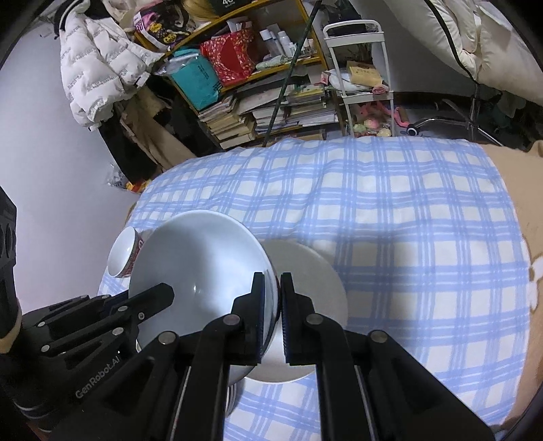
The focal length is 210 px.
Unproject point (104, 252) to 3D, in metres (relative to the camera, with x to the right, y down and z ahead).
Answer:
(-1.038, 0.173, 0.986)

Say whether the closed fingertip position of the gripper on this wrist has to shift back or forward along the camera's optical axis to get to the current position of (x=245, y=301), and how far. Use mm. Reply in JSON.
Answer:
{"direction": "back", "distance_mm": 38}

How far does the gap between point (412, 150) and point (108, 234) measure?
145.9 centimetres

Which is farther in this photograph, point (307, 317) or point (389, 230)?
point (389, 230)

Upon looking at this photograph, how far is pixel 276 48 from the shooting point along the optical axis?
2.220 feet

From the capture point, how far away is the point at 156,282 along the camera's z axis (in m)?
0.143

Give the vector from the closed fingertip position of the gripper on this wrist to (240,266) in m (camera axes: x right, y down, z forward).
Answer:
(-0.024, -0.006, 0.021)

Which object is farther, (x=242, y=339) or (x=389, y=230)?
(x=389, y=230)

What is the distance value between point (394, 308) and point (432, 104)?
126.6cm

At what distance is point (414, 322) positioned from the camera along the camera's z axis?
15.7 centimetres

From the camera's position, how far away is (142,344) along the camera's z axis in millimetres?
109

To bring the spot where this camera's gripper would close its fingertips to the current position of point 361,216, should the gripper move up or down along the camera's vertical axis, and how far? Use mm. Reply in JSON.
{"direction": "up", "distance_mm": 47}

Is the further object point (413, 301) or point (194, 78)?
point (194, 78)

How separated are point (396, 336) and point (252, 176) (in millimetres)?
321

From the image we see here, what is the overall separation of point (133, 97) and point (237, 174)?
94.3cm

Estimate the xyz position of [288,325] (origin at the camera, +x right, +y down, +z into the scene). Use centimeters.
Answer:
(0.7, 4.1, 7.9)

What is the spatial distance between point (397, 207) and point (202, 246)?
0.229 m

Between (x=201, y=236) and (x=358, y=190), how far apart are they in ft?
0.705

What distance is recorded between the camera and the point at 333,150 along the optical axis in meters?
0.320

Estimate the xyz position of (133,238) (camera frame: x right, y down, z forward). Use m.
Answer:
(-0.293, 0.030, 0.375)

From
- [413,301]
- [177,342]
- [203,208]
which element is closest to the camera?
[177,342]

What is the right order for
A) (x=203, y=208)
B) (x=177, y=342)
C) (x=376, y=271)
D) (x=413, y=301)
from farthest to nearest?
(x=203, y=208) > (x=376, y=271) > (x=413, y=301) > (x=177, y=342)

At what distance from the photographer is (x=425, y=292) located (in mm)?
165

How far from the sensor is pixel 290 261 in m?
0.192

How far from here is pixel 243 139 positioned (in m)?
1.038

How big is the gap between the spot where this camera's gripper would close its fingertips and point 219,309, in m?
0.059

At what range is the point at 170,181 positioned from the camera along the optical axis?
49.6 cm
